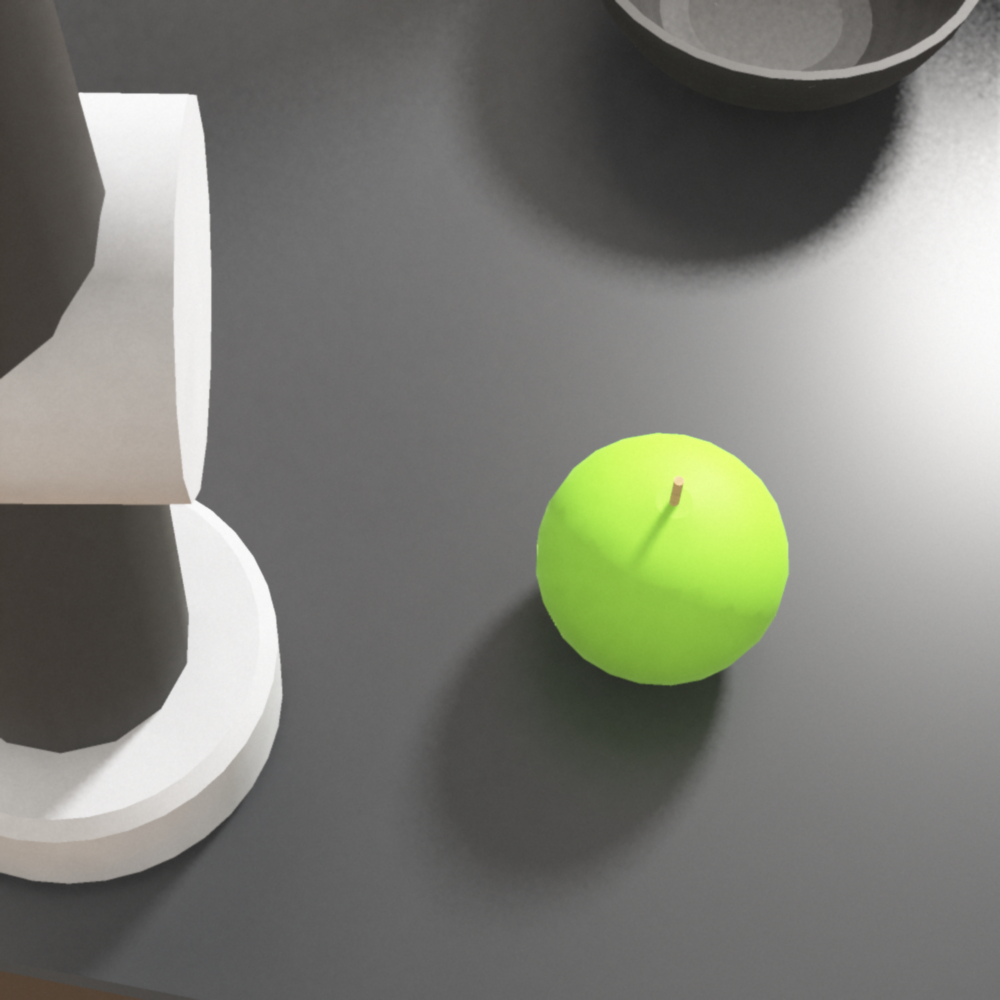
Tell me the distance from the viewpoint to the point at 299,770. In meters, please.
Answer:
0.560 metres
need distance the point at 935,975 to the point at 861,48
In meters, please.
Answer:
0.284 metres
Guess how far the point at 432,483 is from the lens. In meters, please.
Answer:
0.602 metres
Compute the norm of the vector from the point at 432,483 to the point at 153,301. In meters, please.
Answer:
0.231 metres
Find the distance between the point at 706,476 and the camera. In meters, please.
Answer:
0.541 metres
Of the point at 153,301 and the point at 481,645, which has the smaller depth?
Answer:
the point at 153,301
